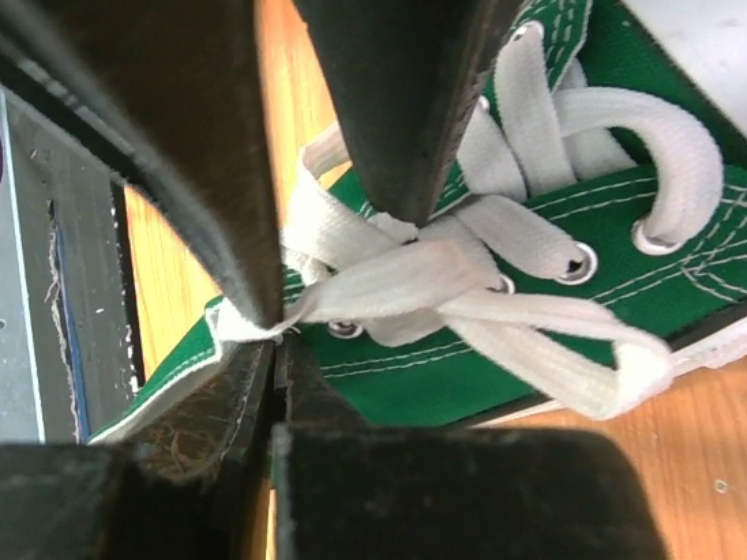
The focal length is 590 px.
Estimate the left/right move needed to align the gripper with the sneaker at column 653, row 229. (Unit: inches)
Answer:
right by 3
